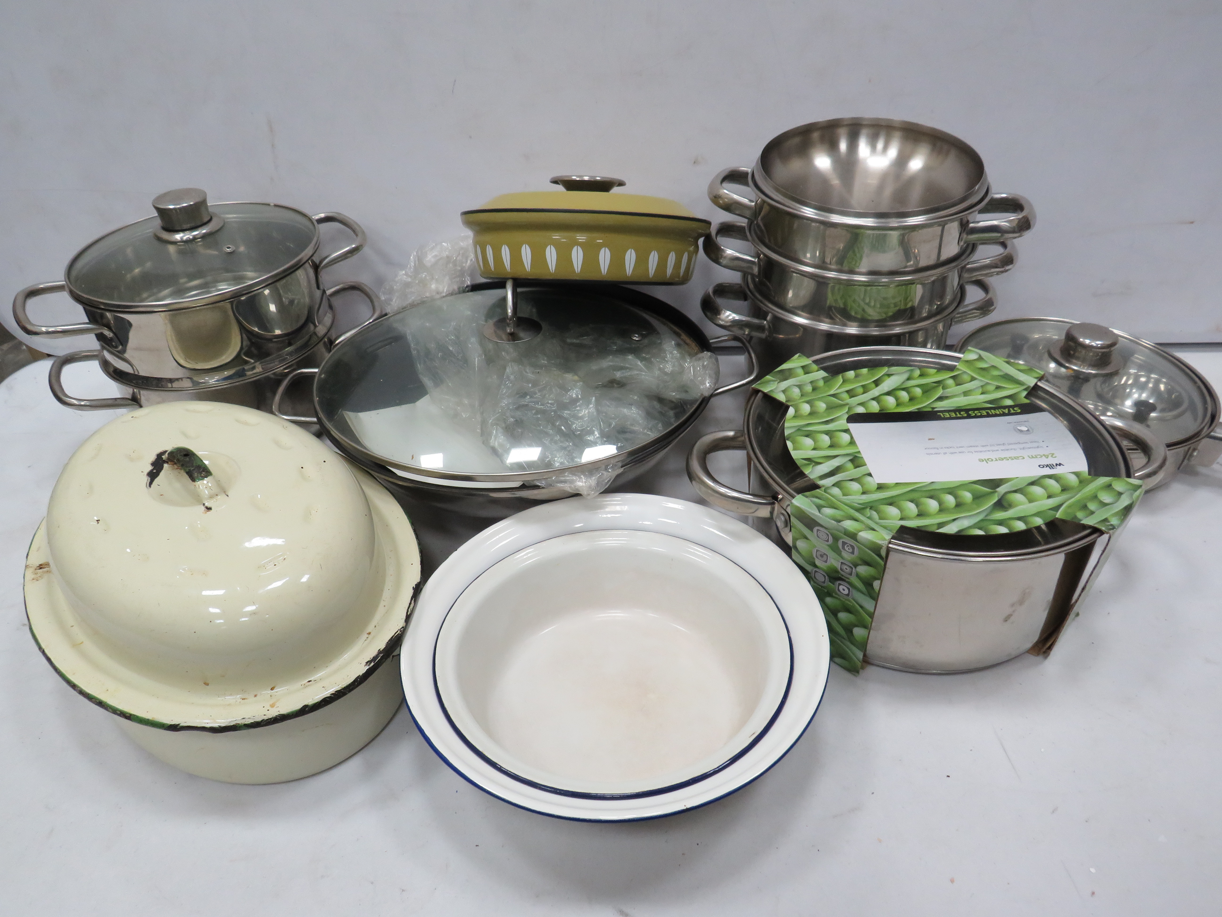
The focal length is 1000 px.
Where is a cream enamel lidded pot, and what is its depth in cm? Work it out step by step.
Position in the image: (224, 592)
Opposite edges: (66, 467), (389, 720)
Size in the image = sqrt((389 - 66)^2 + (720 - 467)^2) = 410 px
Physical size: about 28.7 cm
Distance from the camera = focal length * physical size / size in the image = 1000 * 28.7 / 410 = 70.0 cm
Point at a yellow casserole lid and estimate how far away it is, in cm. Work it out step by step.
Position in the image: (588, 199)
Opposite edges: (463, 212), (705, 221)
Size in the image = sqrt((705 - 463)^2 + (221 - 212)^2) = 242 px
Physical size: about 21.0 cm
Distance from the camera = focal length * physical size / size in the image = 1000 * 21.0 / 242 = 86.8 cm
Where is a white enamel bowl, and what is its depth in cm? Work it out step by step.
Position in the image: (615, 659)
Opposite edges: (402, 670), (827, 644)
Size in the image = sqrt((827 - 402)^2 + (670 - 644)^2) = 426 px
Physical size: about 33.3 cm
Distance from the camera = focal length * physical size / size in the image = 1000 * 33.3 / 426 = 78.2 cm
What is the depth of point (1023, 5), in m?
0.923
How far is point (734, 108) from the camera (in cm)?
98.4
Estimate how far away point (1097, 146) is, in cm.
101.3
